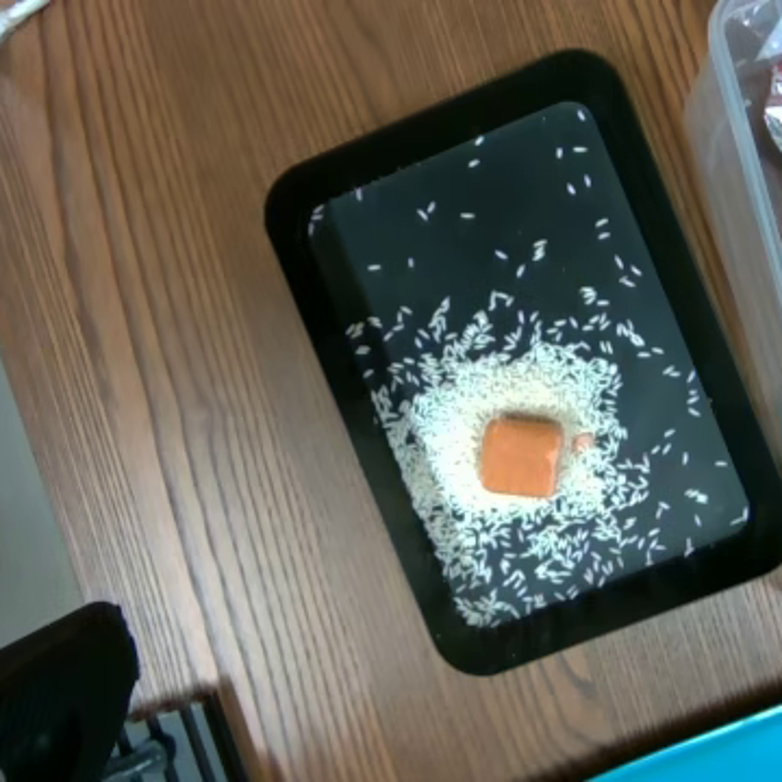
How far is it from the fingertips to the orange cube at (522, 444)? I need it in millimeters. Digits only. 262
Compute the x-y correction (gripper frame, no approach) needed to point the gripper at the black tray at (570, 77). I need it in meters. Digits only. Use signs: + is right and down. (0.053, -0.059)
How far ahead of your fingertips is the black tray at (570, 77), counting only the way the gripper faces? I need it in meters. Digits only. 0.331
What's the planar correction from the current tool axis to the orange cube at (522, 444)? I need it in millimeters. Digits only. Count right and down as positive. (27, 107)
